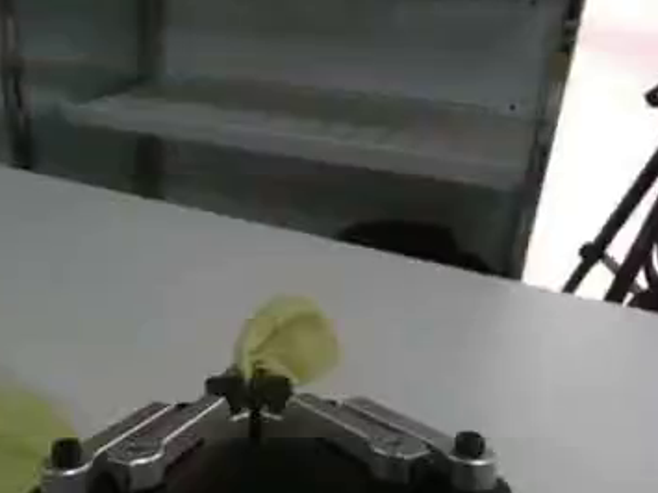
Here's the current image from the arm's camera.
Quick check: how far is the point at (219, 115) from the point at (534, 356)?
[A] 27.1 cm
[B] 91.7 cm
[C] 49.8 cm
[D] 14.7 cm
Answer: [B]
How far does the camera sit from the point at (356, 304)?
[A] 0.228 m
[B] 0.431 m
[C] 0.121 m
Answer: [B]
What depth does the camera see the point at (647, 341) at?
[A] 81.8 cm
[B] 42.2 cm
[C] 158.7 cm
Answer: [B]
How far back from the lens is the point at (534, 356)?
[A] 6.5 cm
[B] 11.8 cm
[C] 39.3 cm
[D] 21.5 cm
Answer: [C]
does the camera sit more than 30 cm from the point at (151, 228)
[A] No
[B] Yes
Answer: [B]
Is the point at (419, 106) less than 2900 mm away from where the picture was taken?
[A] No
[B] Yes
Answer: [B]
